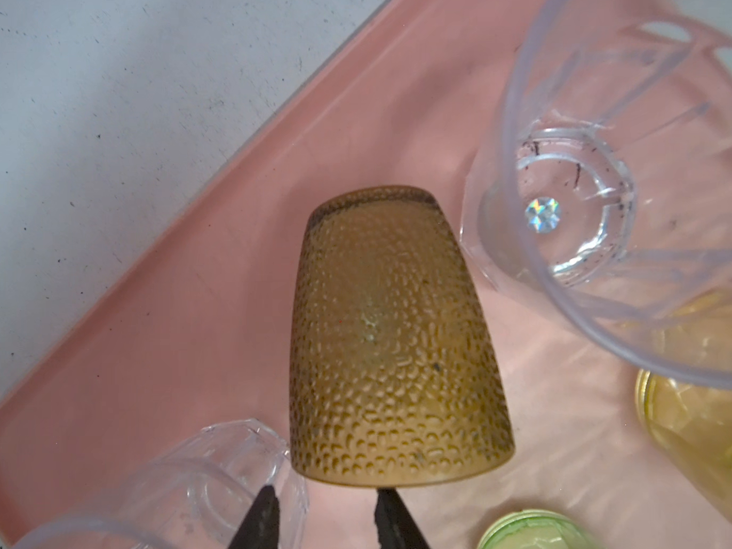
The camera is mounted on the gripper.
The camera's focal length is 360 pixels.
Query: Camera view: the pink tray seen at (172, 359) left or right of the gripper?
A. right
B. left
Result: B. left
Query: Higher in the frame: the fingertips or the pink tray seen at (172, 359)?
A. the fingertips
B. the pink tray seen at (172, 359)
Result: B. the pink tray seen at (172, 359)
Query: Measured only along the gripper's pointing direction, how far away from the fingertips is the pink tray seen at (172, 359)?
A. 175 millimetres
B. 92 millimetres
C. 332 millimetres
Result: B. 92 millimetres
